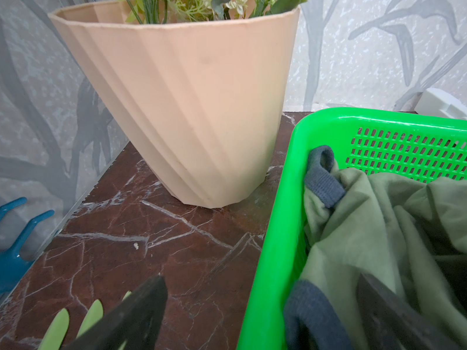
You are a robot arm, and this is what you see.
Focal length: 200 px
The sideways and vertical offset from the gripper's axis to the peach flower pot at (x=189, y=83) is 1.8 inches to the left and 3.1 inches up.
The peach flower pot sits 5.0 inches from the camera.
